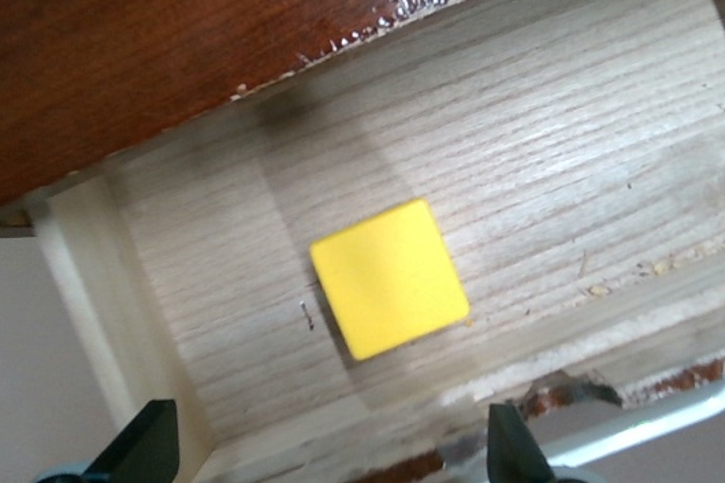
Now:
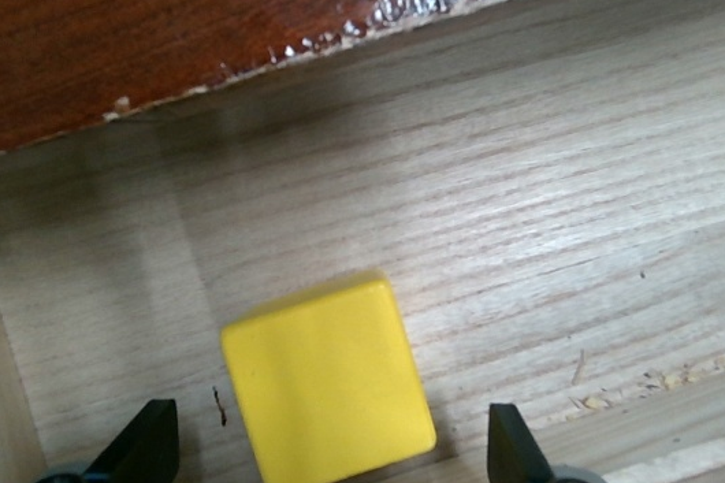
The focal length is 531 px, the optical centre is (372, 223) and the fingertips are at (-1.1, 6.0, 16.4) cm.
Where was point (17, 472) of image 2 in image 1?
[168, 371]
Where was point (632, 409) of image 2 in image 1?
[628, 293]
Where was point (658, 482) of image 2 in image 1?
[641, 333]
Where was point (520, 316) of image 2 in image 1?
[532, 227]
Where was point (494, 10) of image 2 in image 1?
out of view
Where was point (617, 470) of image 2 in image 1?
[610, 327]
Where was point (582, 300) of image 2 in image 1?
[581, 210]
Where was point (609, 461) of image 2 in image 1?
[605, 324]
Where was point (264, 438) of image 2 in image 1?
[348, 317]
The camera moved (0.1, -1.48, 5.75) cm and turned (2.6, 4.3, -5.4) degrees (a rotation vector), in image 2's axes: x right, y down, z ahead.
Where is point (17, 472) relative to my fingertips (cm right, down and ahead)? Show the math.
Match in image 1: (168, 371)
Lens distortion: small
Without the rotation = (168, 371) rotated by (-2.6, -4.3, 5.4) degrees = (103, 380)
Disparity in y = 380 − 472 = -92 px
Pixels from centre = 380 − 223 = 157 px
Depth = (focal length × move down − pixels from centre × move ahead) ÷ disparity = (531 × (-1.48) − 157 × 5.75) ÷ (-92) = (-785.88 − 902.75) ÷ (-92) = -1688.63 ÷ (-92) = 18.4 cm
Right of the camera ≈ -12.5 cm
Down from the camera ≈ 8.7 cm
Offset = (right, down, depth) − fingertips = (-12.5, 8.7, 18.4) − (-1.1, 6.0, 16.4) = (-11.4, 2.7, 2.0) cm
Between the fingers? no
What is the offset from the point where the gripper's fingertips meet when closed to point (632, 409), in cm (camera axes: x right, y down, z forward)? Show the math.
Match in image 1: (628, 293)
Lens distortion: small
Without the rotation = (628, 293) rotated by (-2.6, -4.3, 5.4) degrees = (574, 336)
Disparity in y = 336 − 409 = -73 px
Pixels from centre = 336 − 223 = 113 px
Depth = (focal length × move down − pixels from centre × move ahead) ÷ disparity = (531 × (-1.48) − 113 × 5.75) ÷ (-73) = (-785.88 − 649.75) ÷ (-73) = -1435.63 ÷ (-73) = 19.7 cm
Right of the camera = (x − centre x) × depth ÷ focal length = (632 − 372) × 19.7 ÷ 531 = 9.6 cm
Down from the camera = (y − centre y) × depth ÷ focal length = (409 − 223) × 19.7 ÷ 531 = 6.9 cm
Offset = (right, down, depth) − fingertips = (9.6, 6.9, 19.7) − (-1.1, 6.0, 16.4) = (10.7, 0.9, 3.3) cm
Between the fingers? no
